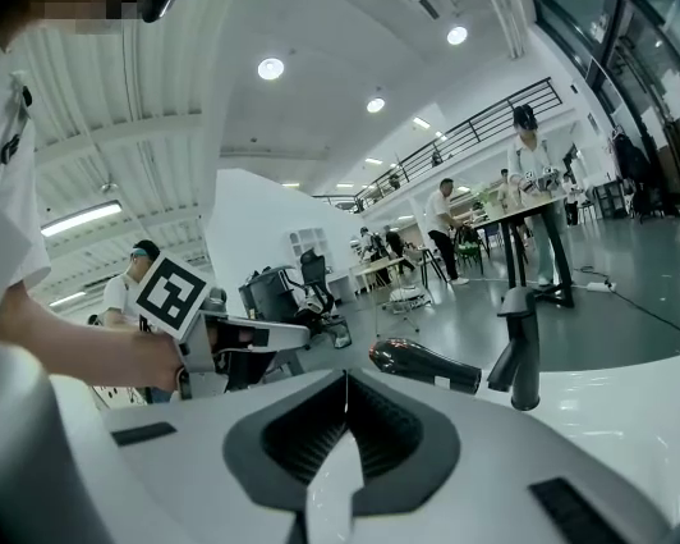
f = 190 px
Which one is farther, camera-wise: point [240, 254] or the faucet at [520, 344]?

Point [240, 254].

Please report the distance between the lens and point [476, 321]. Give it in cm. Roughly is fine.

132 cm.

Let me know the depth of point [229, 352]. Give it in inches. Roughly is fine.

7 in.

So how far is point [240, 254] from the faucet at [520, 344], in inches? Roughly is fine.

137 in.

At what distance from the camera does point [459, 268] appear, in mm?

3500 mm.

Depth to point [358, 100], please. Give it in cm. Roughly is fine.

481 cm.

